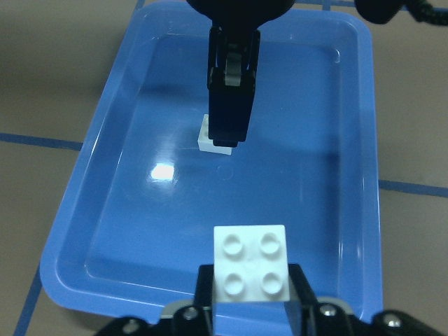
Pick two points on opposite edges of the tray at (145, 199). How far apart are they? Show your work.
Actual size ≈ 26.7 cm
Opposite edges: (76, 163), (376, 158)
Apparent size = √((376 - 76)² + (163 - 158)²) = 300 px
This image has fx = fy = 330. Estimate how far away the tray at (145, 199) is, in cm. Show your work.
Depth = focal length × actual size / apparent size = 330 × 26.7 / 300 = 29.4 cm
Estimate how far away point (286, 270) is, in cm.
13.8
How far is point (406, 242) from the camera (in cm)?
28.2
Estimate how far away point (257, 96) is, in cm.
35.2
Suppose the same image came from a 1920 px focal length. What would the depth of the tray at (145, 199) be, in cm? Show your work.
Depth = focal length × actual size / apparent size = 1920 × 26.7 / 300 = 170.9 cm
